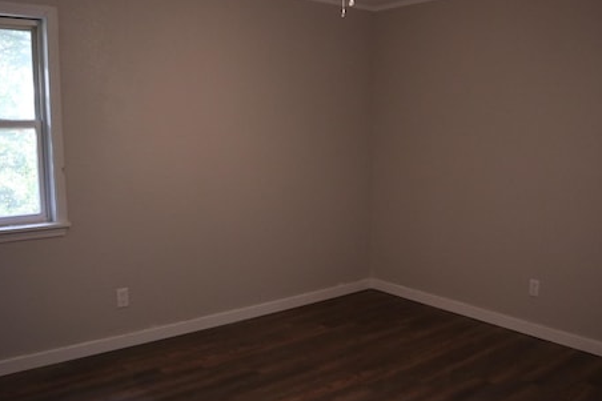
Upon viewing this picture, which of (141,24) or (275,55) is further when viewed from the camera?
(275,55)

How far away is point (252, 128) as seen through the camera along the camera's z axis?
4379mm

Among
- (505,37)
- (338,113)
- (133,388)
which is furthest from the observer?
(338,113)

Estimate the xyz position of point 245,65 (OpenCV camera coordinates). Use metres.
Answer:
(-0.41, -0.99, 4.29)

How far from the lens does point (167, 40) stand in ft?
12.8

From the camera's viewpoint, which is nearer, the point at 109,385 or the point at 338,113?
the point at 109,385

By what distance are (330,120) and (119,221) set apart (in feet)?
6.42

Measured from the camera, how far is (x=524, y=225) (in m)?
4.13

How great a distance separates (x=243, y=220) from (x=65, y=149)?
1.38 meters

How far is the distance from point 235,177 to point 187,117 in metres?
0.58

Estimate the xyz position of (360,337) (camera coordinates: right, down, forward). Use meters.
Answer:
(0.42, 0.97, 4.10)

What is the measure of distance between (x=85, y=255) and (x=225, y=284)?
1071 mm

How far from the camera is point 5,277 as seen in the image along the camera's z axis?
3.44 meters

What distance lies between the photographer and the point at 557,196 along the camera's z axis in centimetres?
392

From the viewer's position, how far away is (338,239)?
504 centimetres

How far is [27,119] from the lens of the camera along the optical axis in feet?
11.5

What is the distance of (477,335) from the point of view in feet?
13.6

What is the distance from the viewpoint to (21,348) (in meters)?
3.52

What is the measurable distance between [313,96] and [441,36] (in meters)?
1.10

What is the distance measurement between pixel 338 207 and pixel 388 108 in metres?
0.95

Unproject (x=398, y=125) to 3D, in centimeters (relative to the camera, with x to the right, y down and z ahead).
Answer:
(83, -63, 493)

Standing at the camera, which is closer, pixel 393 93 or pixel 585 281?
pixel 585 281

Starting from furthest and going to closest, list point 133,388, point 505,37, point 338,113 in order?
point 338,113 > point 505,37 > point 133,388
